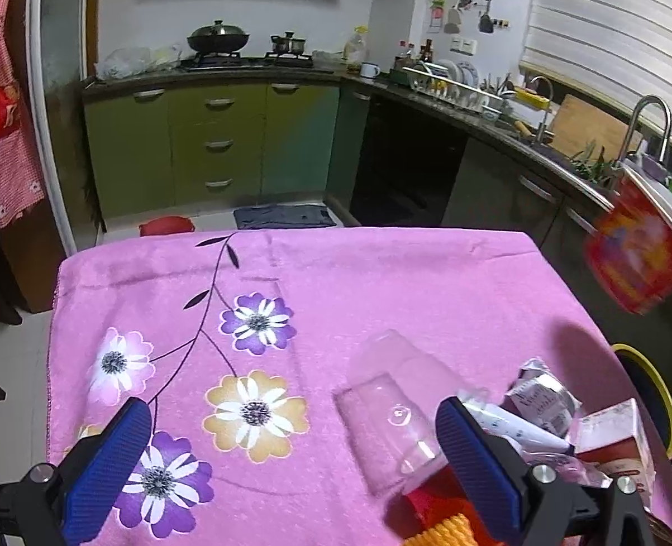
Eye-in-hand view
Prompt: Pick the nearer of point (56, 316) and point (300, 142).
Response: point (56, 316)

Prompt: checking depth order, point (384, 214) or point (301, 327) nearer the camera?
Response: point (301, 327)

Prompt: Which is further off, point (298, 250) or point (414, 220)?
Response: point (414, 220)

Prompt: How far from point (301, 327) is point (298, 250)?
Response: 0.09 metres

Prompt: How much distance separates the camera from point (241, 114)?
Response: 1.52 metres

